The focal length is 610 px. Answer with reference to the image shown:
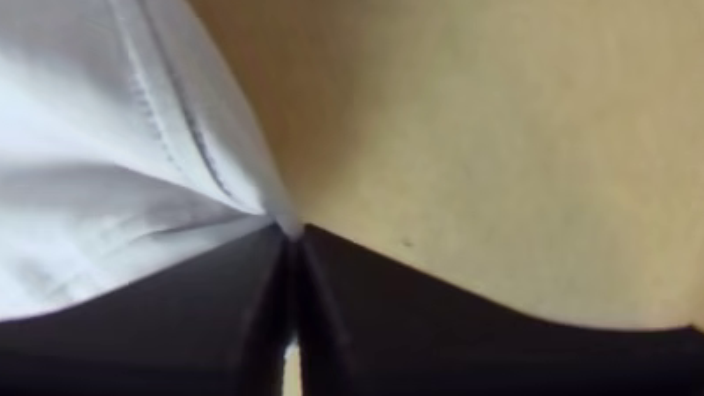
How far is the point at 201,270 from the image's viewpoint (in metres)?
0.08

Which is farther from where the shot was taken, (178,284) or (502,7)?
(502,7)

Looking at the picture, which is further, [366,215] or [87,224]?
[366,215]

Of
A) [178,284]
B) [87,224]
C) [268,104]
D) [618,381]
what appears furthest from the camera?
[268,104]

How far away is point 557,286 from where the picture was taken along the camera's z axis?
0.24m

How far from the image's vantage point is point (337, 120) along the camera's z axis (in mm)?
200

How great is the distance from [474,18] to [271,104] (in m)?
0.07

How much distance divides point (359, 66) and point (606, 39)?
3.73 inches

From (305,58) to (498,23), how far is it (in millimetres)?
68

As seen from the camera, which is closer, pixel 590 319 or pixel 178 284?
pixel 178 284

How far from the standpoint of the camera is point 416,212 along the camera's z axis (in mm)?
218

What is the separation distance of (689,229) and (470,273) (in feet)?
0.36

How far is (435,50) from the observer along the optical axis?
0.20 meters

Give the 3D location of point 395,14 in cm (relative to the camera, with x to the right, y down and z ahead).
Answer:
(1.5, -5.9, 19.0)

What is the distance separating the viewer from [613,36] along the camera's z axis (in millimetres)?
207

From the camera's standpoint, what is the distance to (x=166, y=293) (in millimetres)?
66

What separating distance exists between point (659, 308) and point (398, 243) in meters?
0.14

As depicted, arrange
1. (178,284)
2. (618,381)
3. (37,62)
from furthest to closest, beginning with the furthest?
(37,62) > (178,284) > (618,381)

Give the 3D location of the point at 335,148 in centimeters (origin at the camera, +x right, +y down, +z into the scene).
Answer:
(-0.6, -1.7, 20.4)

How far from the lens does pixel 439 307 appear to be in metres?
0.07

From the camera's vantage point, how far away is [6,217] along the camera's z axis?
0.17m

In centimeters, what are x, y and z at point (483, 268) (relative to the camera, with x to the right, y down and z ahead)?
(5.1, 2.8, 23.2)

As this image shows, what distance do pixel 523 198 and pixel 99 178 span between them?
0.15 m
